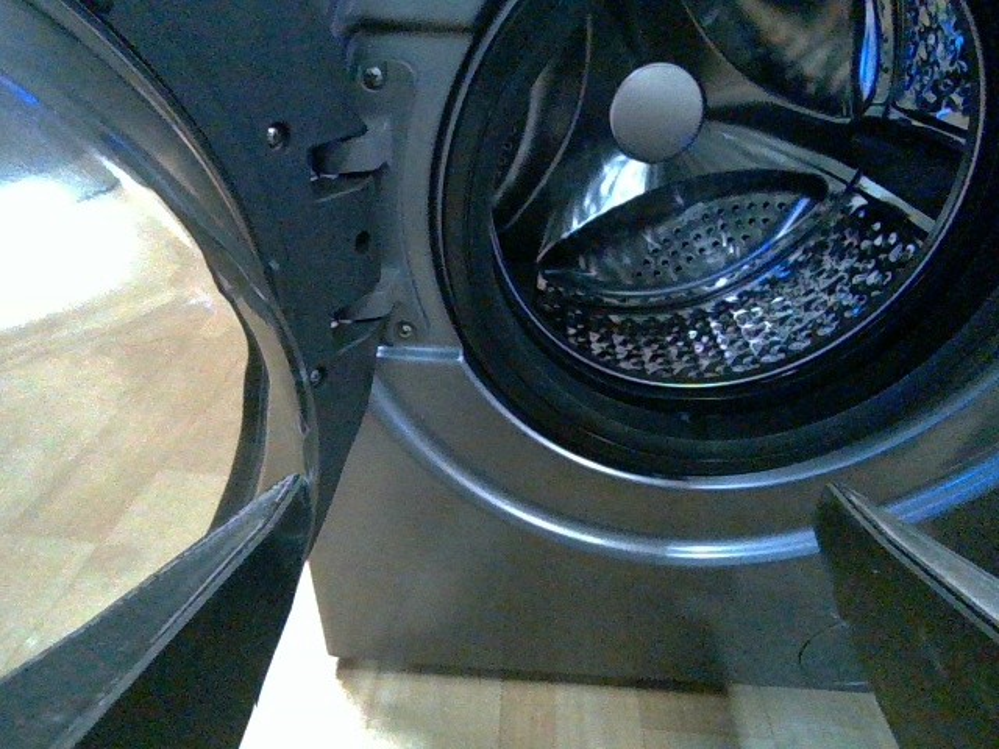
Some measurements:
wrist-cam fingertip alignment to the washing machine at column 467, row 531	left by 0.035 m, then down by 0.285 m
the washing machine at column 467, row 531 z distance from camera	0.499 m
